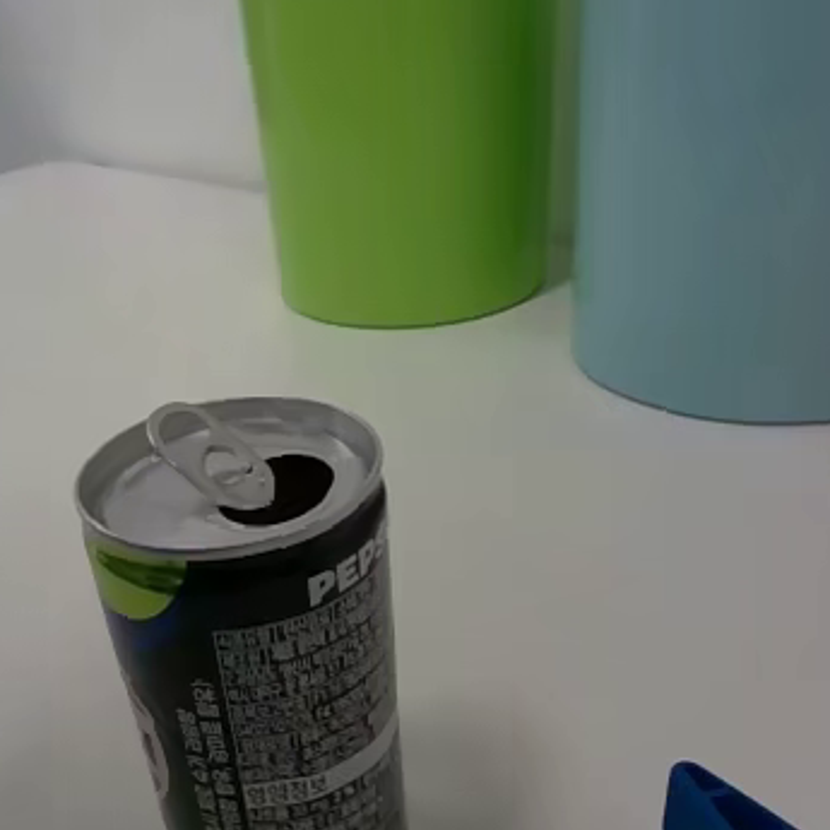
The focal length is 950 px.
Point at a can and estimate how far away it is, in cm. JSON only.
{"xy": [246, 593], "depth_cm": 14.4}
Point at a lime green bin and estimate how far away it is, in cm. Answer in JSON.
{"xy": [398, 1], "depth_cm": 40.2}
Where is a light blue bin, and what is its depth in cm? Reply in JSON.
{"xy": [739, 203], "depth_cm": 32.9}
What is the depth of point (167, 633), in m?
0.150
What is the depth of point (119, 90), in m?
0.827
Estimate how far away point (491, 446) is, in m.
0.375
